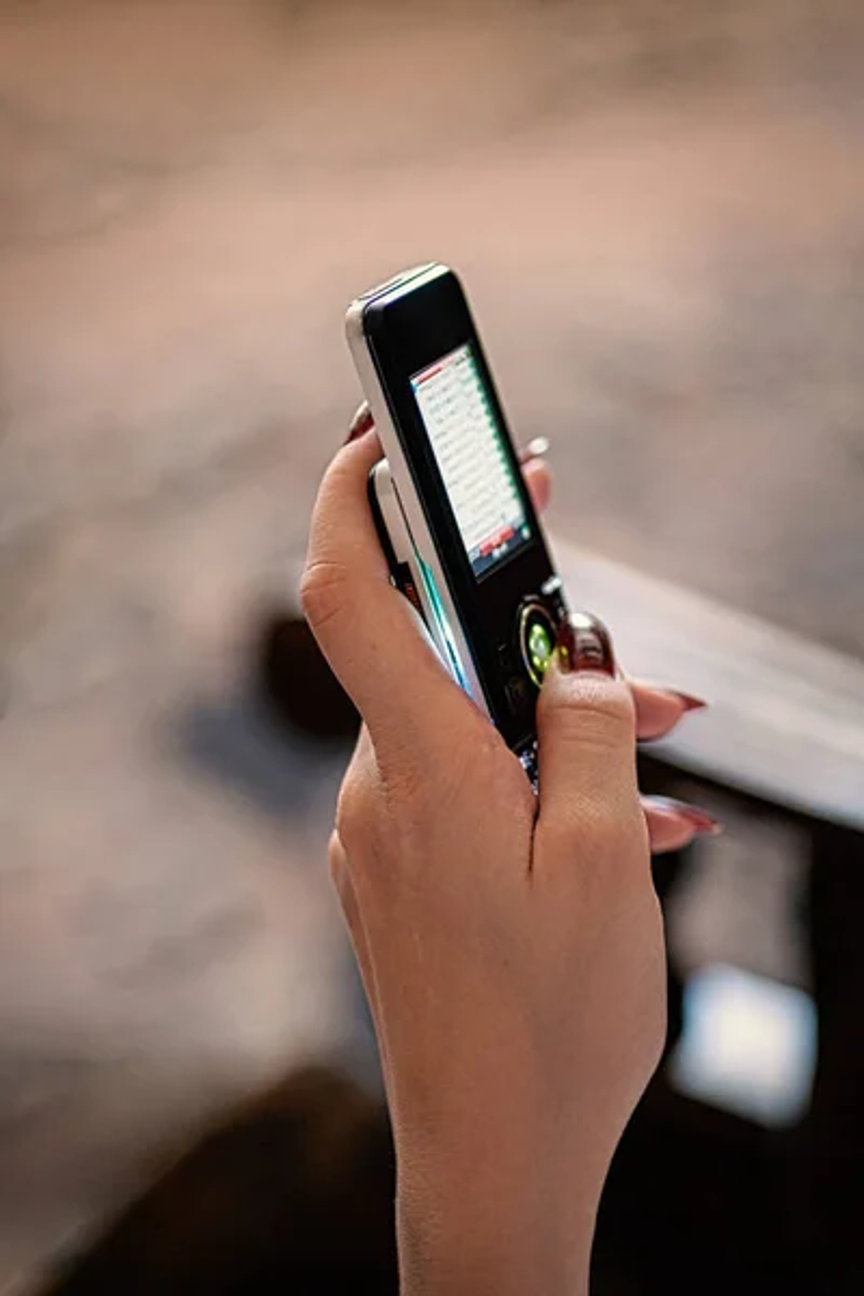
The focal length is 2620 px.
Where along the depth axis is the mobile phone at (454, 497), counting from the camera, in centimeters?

49.0 cm

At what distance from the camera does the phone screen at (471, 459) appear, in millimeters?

502 mm

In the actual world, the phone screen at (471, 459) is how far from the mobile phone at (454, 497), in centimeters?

1.5 cm

